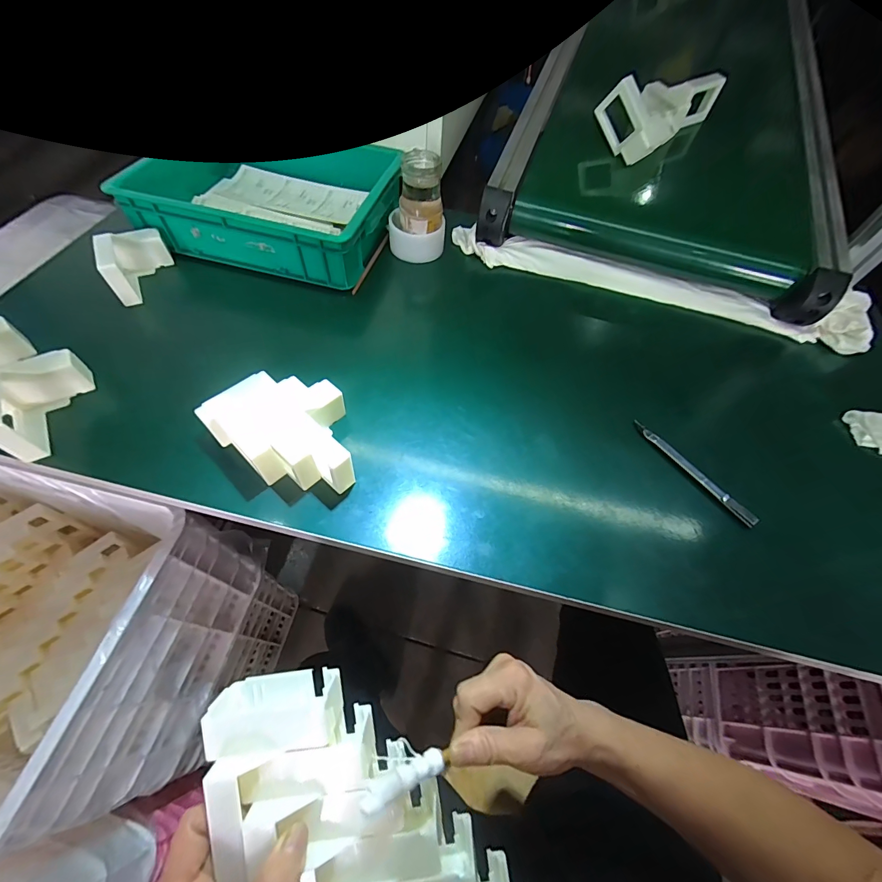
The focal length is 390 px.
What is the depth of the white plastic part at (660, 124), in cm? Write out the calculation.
Edges: (609, 147), (724, 75)
Real span ≈ 20.9 cm
Span in pixels = √((724 - 609)² + (147 - 75)²) = 136 px
Depth = focal length · real span / span in pixels = 390 · 20.9 / 136 = 59.9 cm
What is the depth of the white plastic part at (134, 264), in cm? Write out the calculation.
Edges: (95, 262), (174, 262)
Real span ≈ 10.4 cm
Span in pixels = 174 - 95 = 79 px
Depth = focal length · real span / span in pixels = 390 · 10.4 / 79 = 51.3 cm
